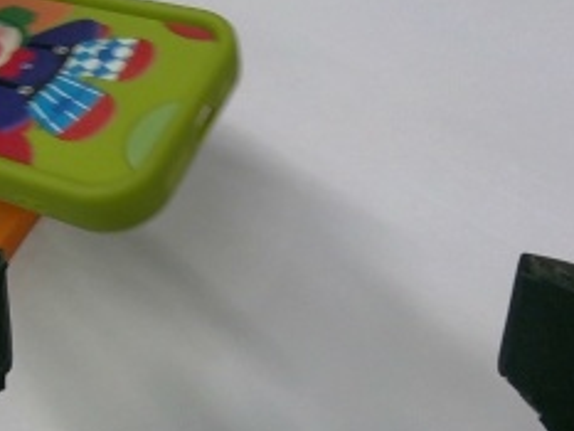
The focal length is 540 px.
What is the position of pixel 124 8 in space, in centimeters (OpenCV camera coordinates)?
(-4.8, -6.1, 15.4)

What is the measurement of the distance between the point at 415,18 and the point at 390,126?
9.2cm

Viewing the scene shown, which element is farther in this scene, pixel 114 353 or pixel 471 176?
pixel 471 176

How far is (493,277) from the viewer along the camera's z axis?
0.691 ft

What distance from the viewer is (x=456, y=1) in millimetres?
329

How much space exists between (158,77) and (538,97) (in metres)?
0.204

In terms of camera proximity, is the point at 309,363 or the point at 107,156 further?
the point at 309,363

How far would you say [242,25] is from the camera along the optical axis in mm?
311

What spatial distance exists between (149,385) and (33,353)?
4.5cm

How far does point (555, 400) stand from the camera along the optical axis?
85 millimetres

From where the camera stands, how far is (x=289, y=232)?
0.219 metres

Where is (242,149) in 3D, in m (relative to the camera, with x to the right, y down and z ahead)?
(-0.021, -0.031, 0.248)

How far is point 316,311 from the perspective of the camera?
0.198 m

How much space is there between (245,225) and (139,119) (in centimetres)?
9.8

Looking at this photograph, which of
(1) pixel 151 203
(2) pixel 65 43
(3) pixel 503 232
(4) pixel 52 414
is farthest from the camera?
(3) pixel 503 232

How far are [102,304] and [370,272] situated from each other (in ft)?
0.336

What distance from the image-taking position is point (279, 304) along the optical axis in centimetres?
19.9

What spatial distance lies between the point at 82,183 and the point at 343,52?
211mm

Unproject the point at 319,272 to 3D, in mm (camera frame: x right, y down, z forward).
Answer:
(11, 22, 208)

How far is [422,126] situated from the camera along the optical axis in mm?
261

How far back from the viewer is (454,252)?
0.711 ft

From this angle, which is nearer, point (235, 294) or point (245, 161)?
point (235, 294)

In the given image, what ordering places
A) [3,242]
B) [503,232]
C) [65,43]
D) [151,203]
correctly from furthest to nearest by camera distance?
[503,232] > [3,242] > [65,43] > [151,203]
